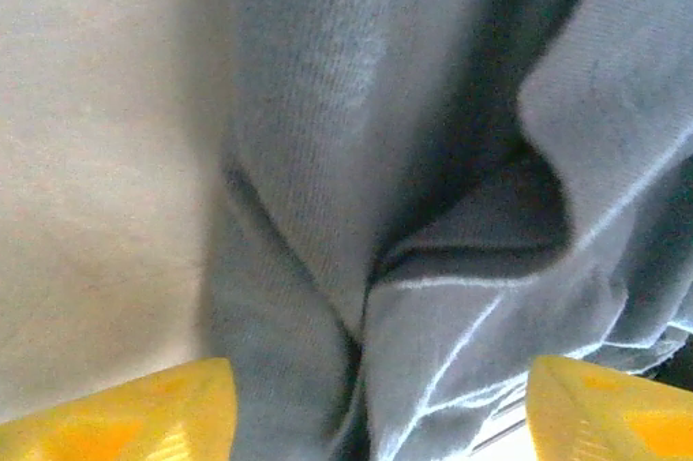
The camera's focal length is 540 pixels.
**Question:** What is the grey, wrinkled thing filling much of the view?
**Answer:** It is a piece of grey fabric, possibly a garment, lying in folds.

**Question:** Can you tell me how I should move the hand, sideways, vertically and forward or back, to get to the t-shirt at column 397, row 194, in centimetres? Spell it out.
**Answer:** right: zero centimetres, up: three centimetres, forward: one centimetre

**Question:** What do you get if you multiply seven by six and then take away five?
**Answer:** Thirty-seven

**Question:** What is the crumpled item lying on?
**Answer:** A pale beige surface

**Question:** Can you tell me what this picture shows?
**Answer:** A close-up from a gripper with two yellow fingers shows folded grey fabric on a light beige surface.

